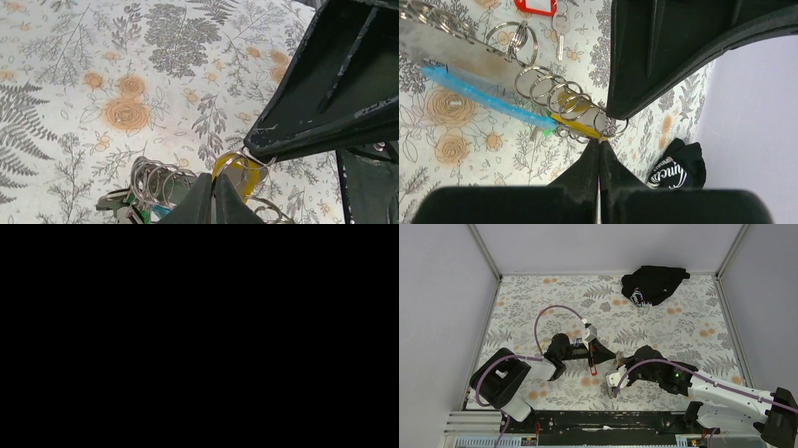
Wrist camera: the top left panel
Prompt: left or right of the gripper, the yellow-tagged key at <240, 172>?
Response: Right, that's it.

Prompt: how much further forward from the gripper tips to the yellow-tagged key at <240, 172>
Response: It's 1.0 cm.

